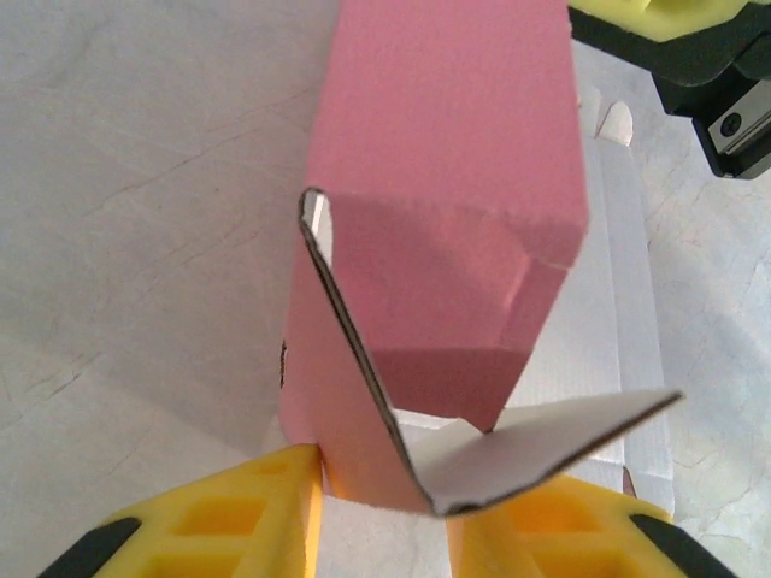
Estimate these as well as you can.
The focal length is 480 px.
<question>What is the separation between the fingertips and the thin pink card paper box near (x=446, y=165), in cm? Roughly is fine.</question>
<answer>roughly 6 cm</answer>
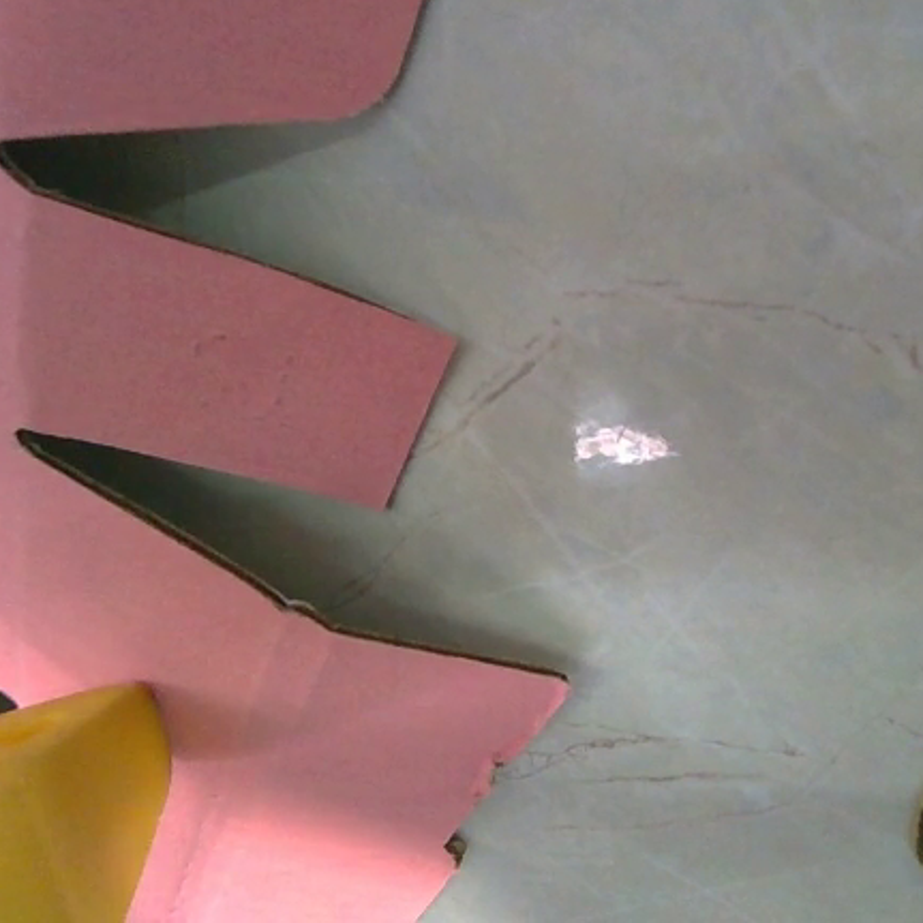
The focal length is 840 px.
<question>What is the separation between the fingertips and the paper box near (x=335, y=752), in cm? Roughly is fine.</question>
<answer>roughly 3 cm</answer>
